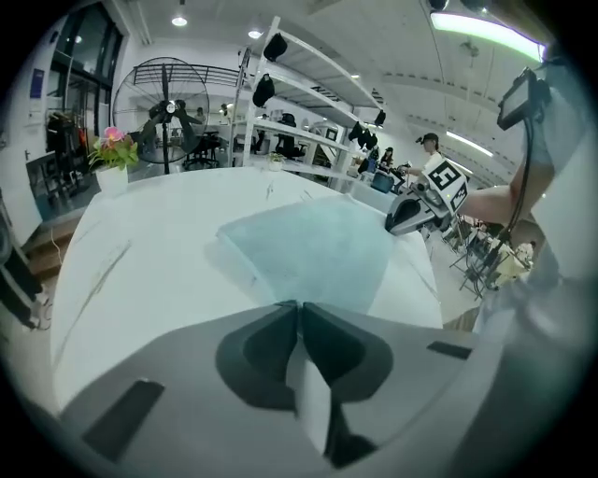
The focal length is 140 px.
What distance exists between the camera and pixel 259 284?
0.440 feet

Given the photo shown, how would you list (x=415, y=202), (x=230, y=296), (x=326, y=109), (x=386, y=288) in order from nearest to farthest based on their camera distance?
1. (x=230, y=296)
2. (x=386, y=288)
3. (x=415, y=202)
4. (x=326, y=109)

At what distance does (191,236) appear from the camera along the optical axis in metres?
0.161

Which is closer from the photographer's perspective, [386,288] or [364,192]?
[386,288]

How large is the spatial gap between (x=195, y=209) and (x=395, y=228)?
0.390 metres

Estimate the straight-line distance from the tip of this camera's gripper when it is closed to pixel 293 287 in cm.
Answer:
3.2

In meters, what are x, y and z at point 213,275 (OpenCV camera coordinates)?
(-0.085, 0.040, 0.127)

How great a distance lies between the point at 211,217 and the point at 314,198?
27.1cm

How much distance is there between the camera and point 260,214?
0.242m

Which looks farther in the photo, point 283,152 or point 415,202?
point 283,152

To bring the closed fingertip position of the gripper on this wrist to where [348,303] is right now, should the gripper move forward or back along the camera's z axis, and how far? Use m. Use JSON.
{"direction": "forward", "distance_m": 0.027}

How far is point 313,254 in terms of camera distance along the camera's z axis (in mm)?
176

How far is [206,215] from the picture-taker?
0.208 metres

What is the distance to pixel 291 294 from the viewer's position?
0.134 m

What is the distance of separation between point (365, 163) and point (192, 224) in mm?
2549

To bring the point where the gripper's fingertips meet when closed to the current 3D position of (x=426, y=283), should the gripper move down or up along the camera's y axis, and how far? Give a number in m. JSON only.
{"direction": "down", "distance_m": 0.028}

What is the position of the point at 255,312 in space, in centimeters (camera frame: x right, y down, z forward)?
(-2.8, 5.0, 8.4)

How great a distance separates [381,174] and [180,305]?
6.340 ft

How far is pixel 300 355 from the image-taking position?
0.291 feet

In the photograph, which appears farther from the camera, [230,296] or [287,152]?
[287,152]

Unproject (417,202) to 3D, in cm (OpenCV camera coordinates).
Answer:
(26.0, -7.4, 25.2)

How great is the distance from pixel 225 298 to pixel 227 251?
6.2 centimetres

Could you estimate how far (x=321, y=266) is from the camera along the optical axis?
6.37 inches

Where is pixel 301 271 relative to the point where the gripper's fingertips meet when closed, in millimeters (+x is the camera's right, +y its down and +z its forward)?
(-5, -14, 42)

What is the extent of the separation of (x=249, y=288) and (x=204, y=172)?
0.462 m

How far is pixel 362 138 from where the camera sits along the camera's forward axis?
171.0cm

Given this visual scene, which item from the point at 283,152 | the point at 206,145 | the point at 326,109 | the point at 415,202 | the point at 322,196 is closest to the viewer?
the point at 415,202
